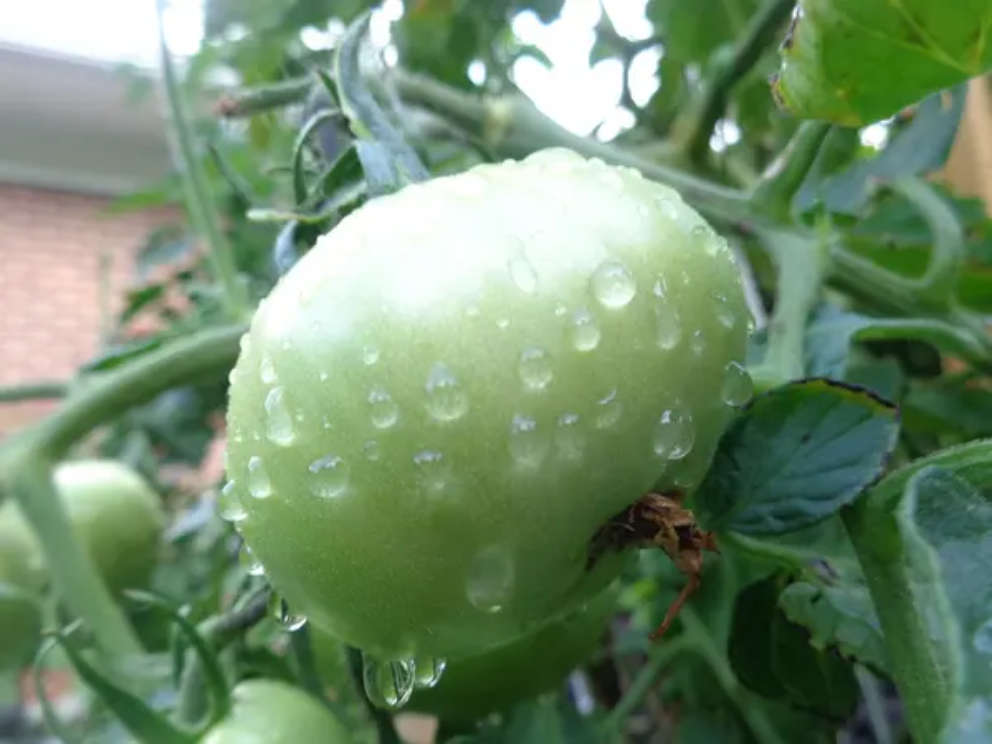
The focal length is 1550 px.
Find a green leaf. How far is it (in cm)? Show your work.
Pixel: (797, 457)
Edge pixels: (700, 513), (893, 405)
Size in the image = sqrt((893 - 700)^2 + (513 - 405)^2) = 221 px
Actual size: about 3.0 cm
Distance from the camera = focal length * actual size / size in the image = 1550 * 3.0 / 221 = 21.0 cm
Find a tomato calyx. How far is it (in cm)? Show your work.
Pixel: (662, 534)
Edge pixels: (624, 510), (700, 582)
Size in the image = sqrt((700 - 624)^2 + (582 - 510)^2) = 105 px
Actual size: about 1.3 cm
Distance from the camera = focal length * actual size / size in the image = 1550 * 1.3 / 105 = 19.2 cm
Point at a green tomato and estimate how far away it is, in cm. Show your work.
Pixel: (480, 397)
Edge pixels: (271, 581), (693, 214)
Size in the image = sqrt((693 - 271)^2 + (581 - 214)^2) = 559 px
Actual size: about 6.5 cm
Distance from the camera = focal length * actual size / size in the image = 1550 * 6.5 / 559 = 18.0 cm
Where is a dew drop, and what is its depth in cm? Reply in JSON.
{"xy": [490, 579], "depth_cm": 18.3}
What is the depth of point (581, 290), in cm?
17.9
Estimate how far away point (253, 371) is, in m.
0.189
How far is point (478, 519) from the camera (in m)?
0.178
